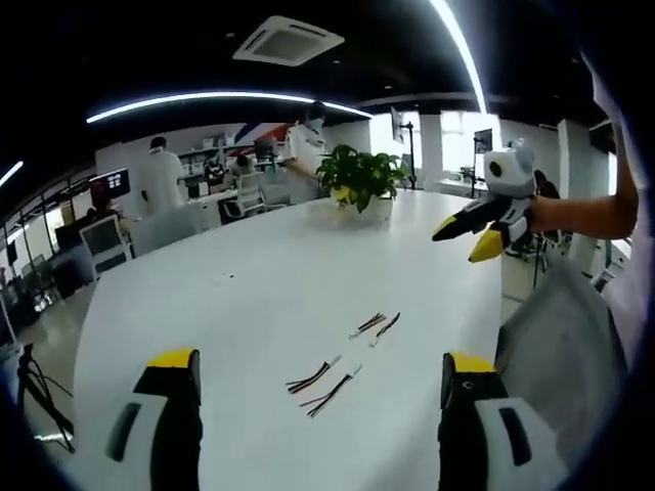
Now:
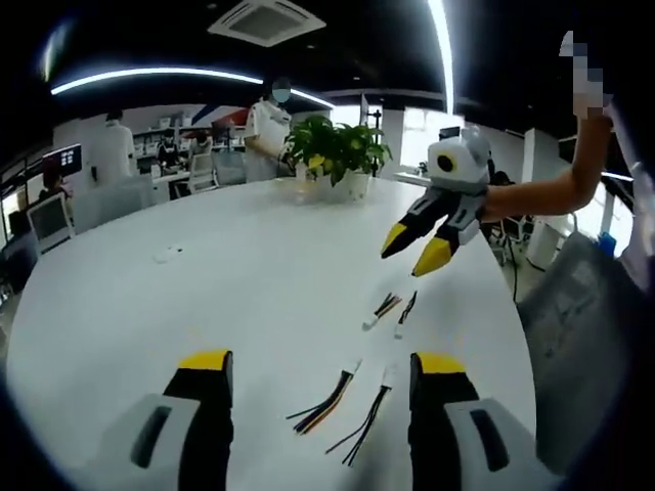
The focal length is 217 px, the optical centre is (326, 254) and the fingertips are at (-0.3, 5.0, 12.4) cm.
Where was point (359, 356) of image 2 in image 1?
[340, 355]
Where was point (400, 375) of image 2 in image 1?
[363, 372]
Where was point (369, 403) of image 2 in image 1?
[335, 384]
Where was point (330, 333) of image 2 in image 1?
[325, 339]
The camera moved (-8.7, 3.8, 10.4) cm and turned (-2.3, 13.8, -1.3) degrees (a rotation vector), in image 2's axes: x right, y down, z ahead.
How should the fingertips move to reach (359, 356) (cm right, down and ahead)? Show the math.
In image 1: (340, 355)
Lens distortion: small
Without the rotation = (340, 355) rotated by (2.3, -13.8, 1.3) degrees = (285, 346)
Shift in x = 285 − 359 = -74 px
Pixels from centre = 285 − 326 = -41 px
Depth = (focal length × move right − pixels from centre × move ahead) / shift = (217 × (-8.7) − (-41) × 10.4) / (-74) = (-1887.9 − (-426.4)) / (-74) = -1461.5 / (-74) = 19.8 cm
Right of the camera ≈ 3.3 cm
Down from the camera ≈ 10.3 cm
Offset = (right, down, depth) − fingertips = (3.3, 10.3, 19.8) − (-0.3, 5.0, 12.4) = (3.6, 5.3, 7.4) cm
Would the fingertips close on that exact spot? no
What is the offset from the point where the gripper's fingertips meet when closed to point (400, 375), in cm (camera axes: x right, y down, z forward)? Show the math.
In image 1: (363, 372)
Lens distortion: too large to triangulate
Depth by eye ≈ 16.7 cm
Right of the camera ≈ 6.8 cm
Down from the camera ≈ 11.1 cm
Offset = (right, down, depth) − fingertips = (6.8, 11.1, 16.7) − (-0.3, 5.0, 12.4) = (7.1, 6.1, 4.3) cm
Would the fingertips close on that exact spot? no
